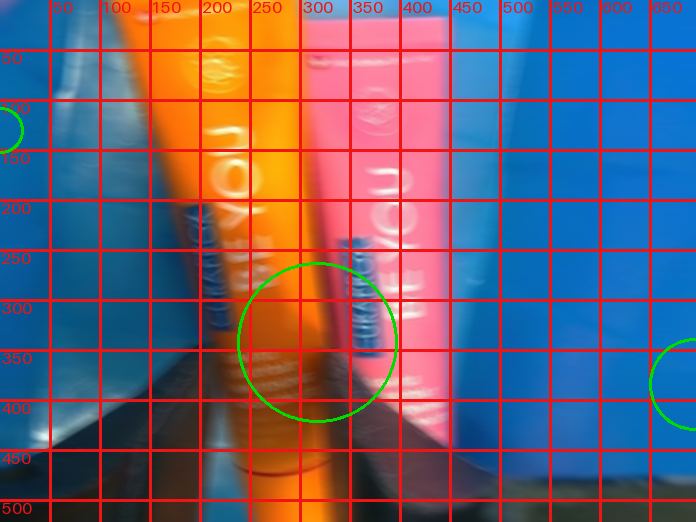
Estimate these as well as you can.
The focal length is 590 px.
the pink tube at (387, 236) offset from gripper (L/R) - 1.2 inches right
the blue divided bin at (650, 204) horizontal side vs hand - right
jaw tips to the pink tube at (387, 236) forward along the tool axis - 1.1 inches
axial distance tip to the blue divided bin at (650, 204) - 0.5 inches
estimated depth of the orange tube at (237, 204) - 5.5 inches
